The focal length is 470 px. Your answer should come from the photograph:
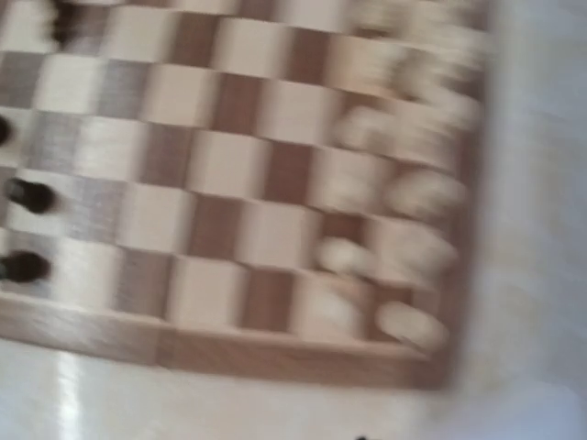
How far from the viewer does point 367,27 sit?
0.230 meters

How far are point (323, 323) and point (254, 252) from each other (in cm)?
4.6

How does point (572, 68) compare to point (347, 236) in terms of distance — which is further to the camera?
point (572, 68)

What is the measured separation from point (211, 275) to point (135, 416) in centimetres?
9.1

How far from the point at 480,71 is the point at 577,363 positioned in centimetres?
18.3

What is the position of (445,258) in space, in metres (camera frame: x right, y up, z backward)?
(0.077, -0.019, -0.224)

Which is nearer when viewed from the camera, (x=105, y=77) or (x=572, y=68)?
(x=105, y=77)

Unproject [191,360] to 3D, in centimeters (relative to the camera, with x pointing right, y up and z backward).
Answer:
(-4.6, -6.5, -21.0)

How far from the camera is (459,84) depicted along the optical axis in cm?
23.2

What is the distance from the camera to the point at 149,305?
211 mm

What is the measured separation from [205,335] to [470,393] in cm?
15.1

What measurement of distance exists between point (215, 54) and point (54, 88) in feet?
0.275

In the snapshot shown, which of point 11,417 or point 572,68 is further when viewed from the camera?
point 572,68

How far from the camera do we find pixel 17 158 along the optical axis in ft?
0.698

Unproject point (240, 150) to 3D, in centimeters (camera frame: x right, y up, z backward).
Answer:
(-2.3, 3.3, -22.0)

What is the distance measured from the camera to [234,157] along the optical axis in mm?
220

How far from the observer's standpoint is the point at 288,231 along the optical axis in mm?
219

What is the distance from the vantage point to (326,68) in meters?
0.227

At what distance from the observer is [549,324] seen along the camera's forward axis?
0.252 metres

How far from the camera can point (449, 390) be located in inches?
9.58
